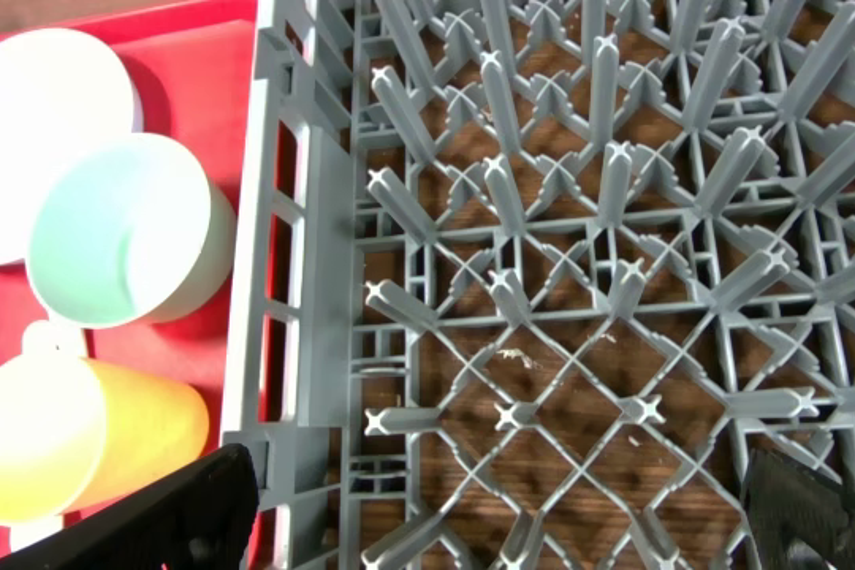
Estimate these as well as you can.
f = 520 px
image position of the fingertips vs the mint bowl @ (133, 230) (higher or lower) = lower
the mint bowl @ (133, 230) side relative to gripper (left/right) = left
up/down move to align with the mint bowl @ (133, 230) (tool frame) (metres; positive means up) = -0.038
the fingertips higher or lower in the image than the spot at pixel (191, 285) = lower
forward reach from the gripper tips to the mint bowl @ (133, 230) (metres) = 0.249
